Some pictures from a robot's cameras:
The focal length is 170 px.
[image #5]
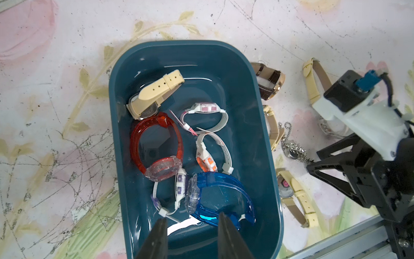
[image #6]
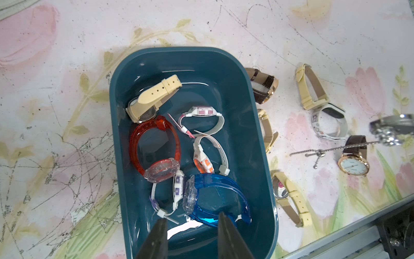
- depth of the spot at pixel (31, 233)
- 178 millimeters
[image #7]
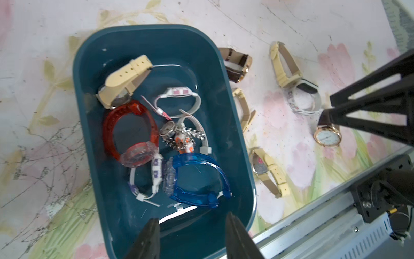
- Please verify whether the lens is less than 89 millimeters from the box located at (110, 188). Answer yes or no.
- no
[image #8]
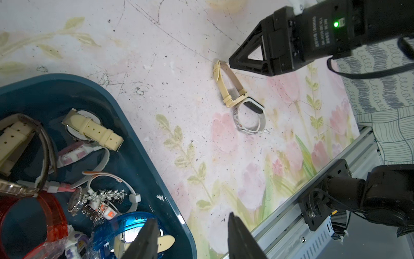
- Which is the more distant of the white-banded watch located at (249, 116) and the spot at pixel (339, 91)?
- the spot at pixel (339, 91)
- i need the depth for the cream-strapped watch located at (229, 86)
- 322 millimeters
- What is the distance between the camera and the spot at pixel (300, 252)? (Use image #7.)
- 301 millimeters
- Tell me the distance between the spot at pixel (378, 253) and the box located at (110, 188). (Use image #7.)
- 498 millimeters
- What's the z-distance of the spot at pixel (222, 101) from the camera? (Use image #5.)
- 264 millimeters
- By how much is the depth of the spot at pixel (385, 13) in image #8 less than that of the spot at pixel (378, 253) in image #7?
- 193 millimeters
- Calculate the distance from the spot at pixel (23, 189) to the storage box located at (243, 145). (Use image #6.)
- 270 millimeters
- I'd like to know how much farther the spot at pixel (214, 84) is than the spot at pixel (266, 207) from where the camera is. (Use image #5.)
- 51 millimeters
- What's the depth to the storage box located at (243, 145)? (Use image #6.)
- 242 millimeters
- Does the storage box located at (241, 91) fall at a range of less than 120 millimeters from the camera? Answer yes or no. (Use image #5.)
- no
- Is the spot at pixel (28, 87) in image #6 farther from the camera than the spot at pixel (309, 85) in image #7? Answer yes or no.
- no
